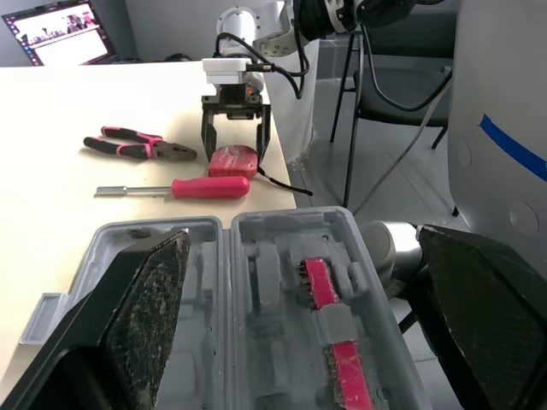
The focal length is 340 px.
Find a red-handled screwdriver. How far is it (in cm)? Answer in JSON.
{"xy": [220, 187], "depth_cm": 36.8}
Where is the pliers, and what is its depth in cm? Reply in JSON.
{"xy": [150, 147], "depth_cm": 43.0}
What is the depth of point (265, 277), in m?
0.278
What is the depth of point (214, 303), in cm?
25.8
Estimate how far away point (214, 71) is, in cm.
35.2
